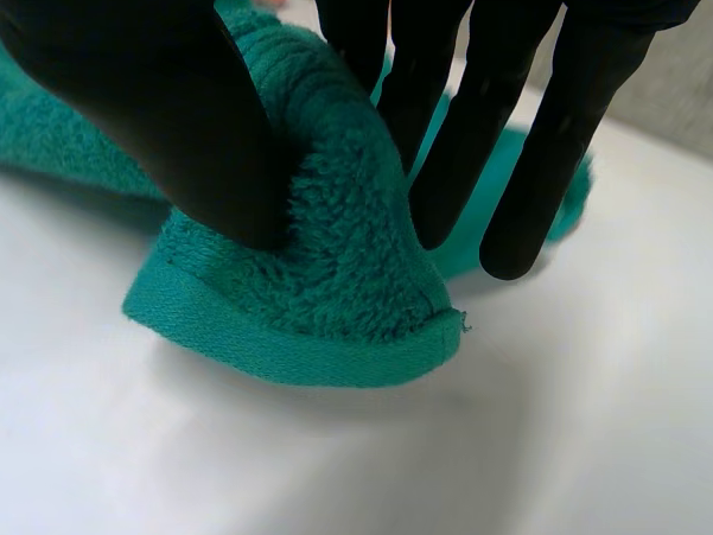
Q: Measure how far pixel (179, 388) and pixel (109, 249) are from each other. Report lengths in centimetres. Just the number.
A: 7.6
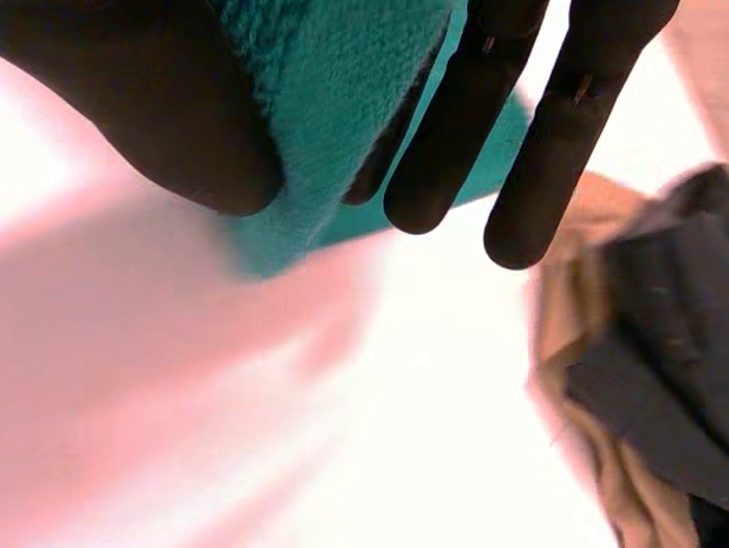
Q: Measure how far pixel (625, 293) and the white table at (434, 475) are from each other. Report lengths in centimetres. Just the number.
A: 12.2
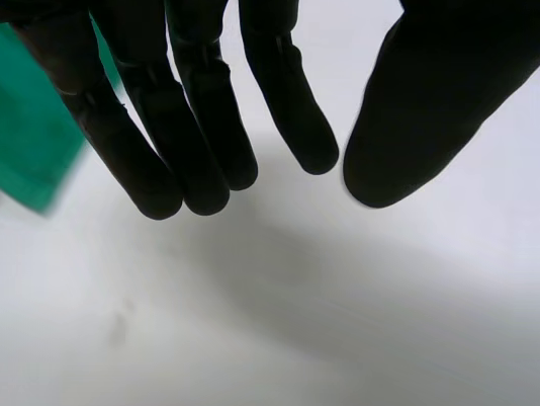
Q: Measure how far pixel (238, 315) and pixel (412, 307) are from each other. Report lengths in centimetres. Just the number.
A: 8.4
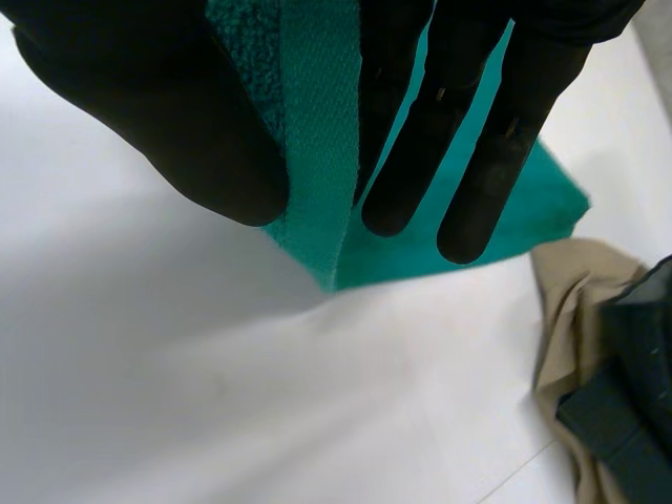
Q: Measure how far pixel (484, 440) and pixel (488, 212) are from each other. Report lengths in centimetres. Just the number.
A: 19.5
